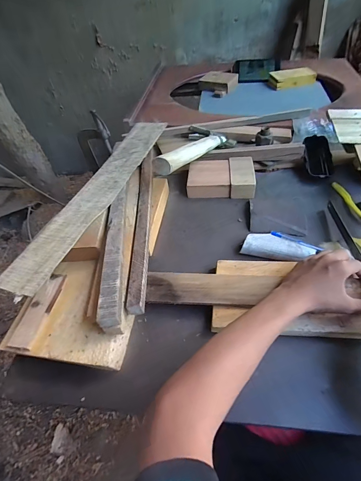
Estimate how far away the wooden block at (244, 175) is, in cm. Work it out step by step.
Endpoints: (241, 156), (243, 199)
True span ≈ 9.0 cm
Apparent span = √((243 - 241)² + (199 - 156)²) = 43 px
Focal length ≈ 270 px
Depth = focal length × true span / apparent span = 270 × 9.0 / 43 = 56.5 cm
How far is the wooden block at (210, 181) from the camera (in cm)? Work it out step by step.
Endpoints: (186, 179), (229, 179)
True span ≈ 9.3 cm
Apparent span = 229 - 186 = 43 px
Depth = focal length × true span / apparent span = 270 × 9.3 / 43 = 58.4 cm
